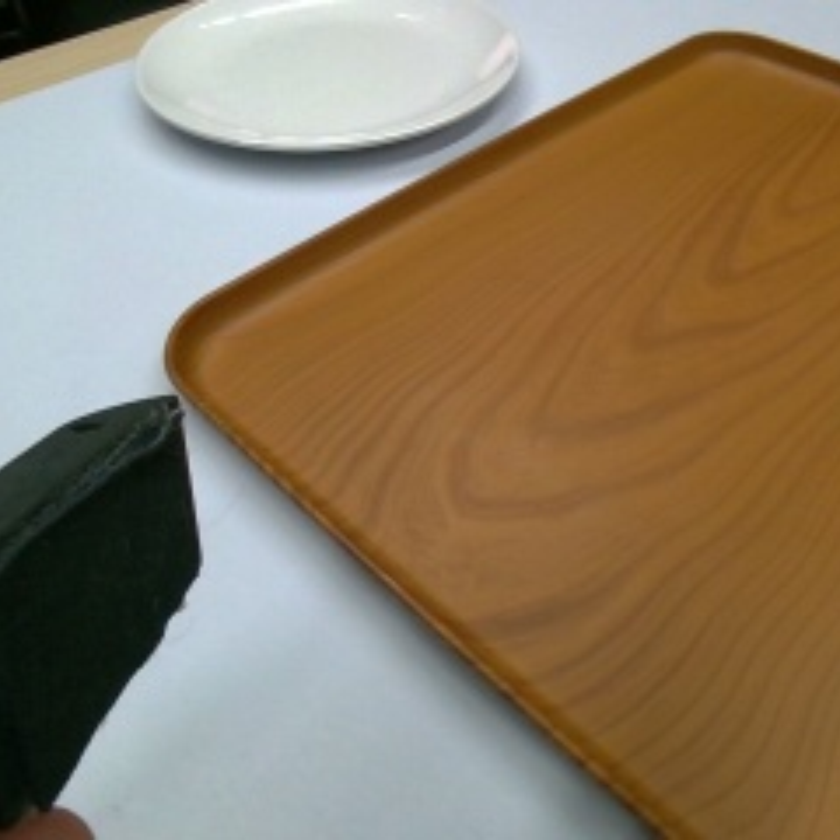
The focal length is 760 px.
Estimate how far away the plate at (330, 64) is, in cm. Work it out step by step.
Physical size ≈ 19.3 cm
Edges: (138, 77), (512, 77)
Apparent size = 512 − 138 = 374 px
Distance = focal length × physical size / apparent size = 760 × 19.3 / 374 = 39.2 cm
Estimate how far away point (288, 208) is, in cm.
33.6
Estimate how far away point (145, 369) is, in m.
0.27
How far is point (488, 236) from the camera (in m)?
0.32
